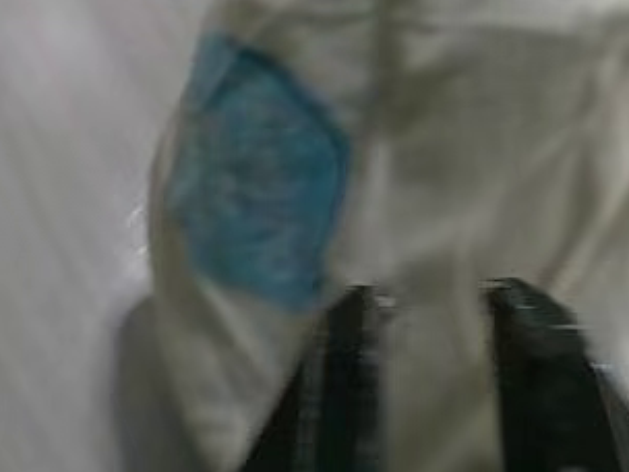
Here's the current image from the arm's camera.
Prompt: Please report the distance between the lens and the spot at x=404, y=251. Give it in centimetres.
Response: 14.6

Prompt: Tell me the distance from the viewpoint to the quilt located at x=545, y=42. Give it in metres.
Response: 0.146

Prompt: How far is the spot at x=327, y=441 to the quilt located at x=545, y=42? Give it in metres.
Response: 0.092

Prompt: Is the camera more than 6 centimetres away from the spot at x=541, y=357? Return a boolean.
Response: true

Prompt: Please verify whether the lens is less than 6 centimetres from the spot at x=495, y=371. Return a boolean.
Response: false

